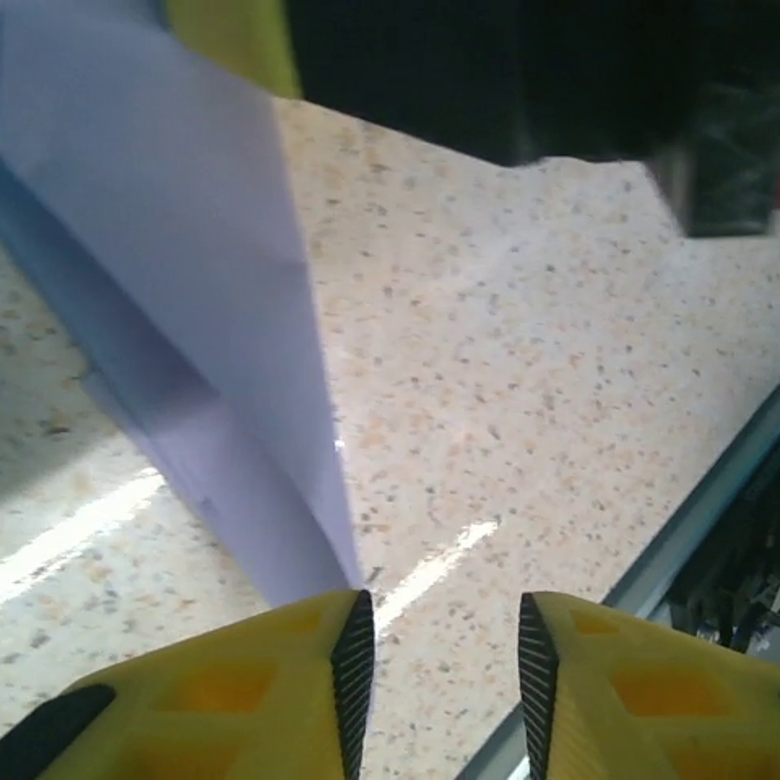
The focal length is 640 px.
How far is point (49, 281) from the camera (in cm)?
10.5
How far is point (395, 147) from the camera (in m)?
0.146
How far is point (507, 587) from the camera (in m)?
0.213
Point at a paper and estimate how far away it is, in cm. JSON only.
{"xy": [121, 163], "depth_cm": 10.8}
